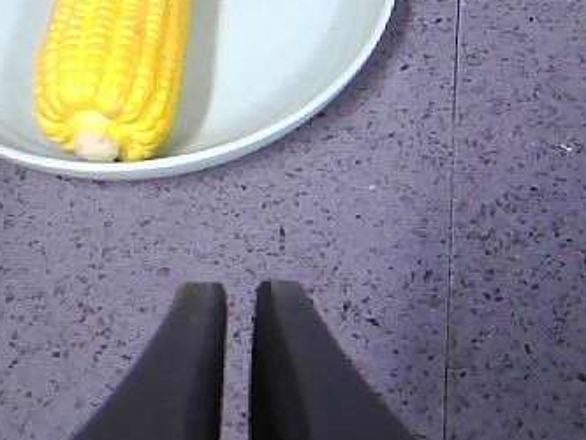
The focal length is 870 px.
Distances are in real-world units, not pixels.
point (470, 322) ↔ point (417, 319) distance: 0.6 inches
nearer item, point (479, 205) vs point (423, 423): point (423, 423)
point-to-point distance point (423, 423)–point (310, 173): 3.7 inches
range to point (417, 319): 11.0 inches
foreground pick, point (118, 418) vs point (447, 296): point (118, 418)
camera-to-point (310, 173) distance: 12.2 inches
